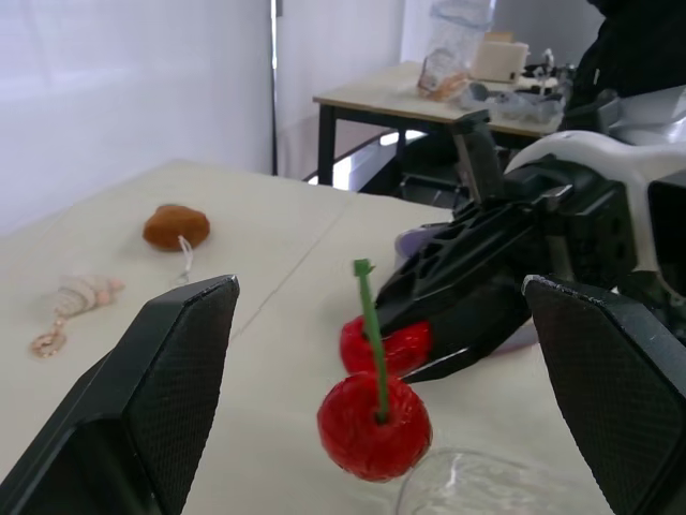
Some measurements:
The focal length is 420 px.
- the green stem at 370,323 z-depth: 11 cm
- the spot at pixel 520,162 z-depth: 17 cm
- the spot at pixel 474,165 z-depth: 15 cm
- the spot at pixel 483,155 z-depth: 15 cm
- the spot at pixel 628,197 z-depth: 14 cm
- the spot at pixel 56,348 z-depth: 39 cm
